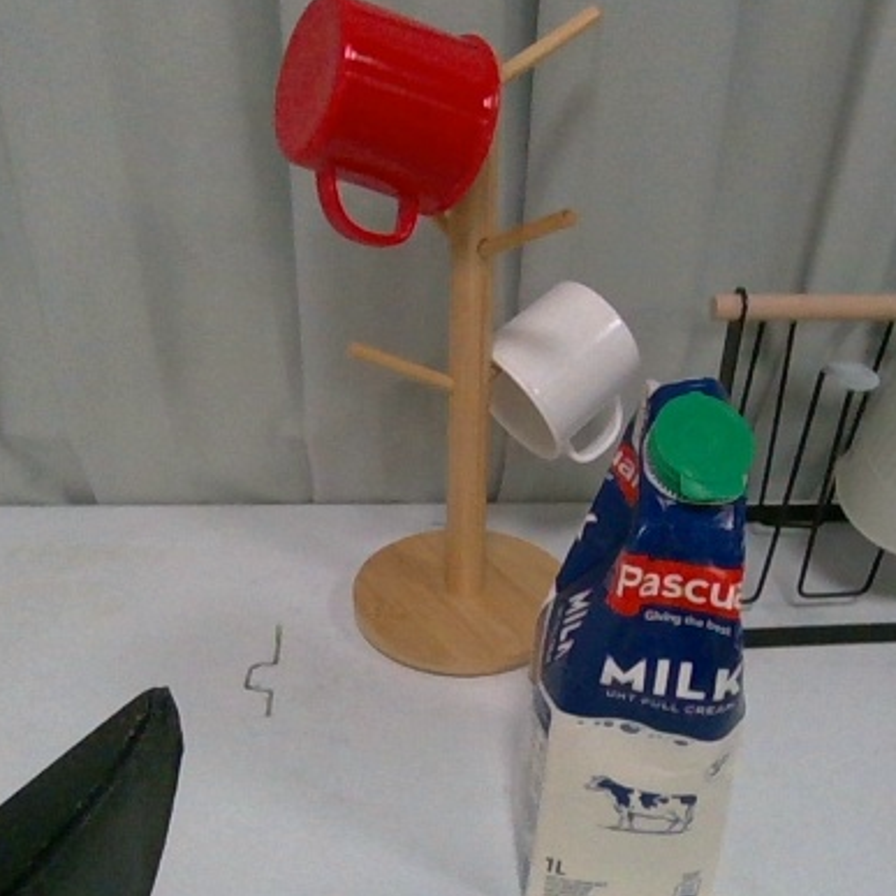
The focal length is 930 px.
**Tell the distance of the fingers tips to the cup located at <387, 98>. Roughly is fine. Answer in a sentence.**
The distance separating the cup located at <387, 98> from the fingertips is 30 cm.

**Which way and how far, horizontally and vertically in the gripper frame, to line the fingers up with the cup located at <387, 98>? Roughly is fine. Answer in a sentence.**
The sideways and vertical offset from the gripper's axis to the cup located at <387, 98> is 3 cm left and 3 cm up.

